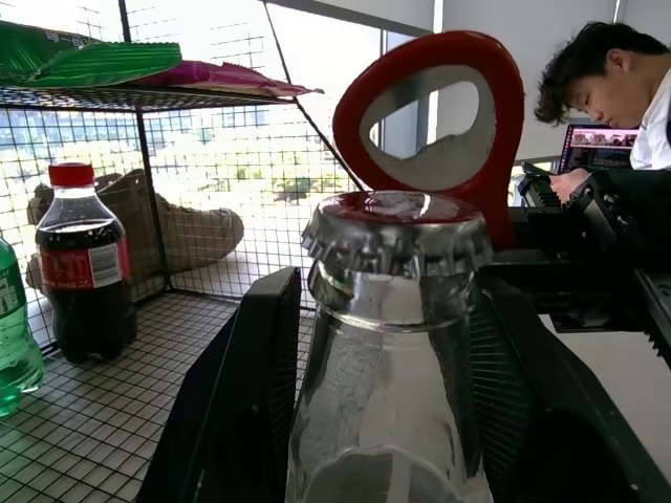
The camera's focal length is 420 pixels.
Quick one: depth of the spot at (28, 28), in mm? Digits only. 155
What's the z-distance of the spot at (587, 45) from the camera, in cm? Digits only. 101.0
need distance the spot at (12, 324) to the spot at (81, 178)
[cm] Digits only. 11.2
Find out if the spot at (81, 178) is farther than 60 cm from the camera no
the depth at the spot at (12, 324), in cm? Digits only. 26.8
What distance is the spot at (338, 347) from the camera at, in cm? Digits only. 8.3
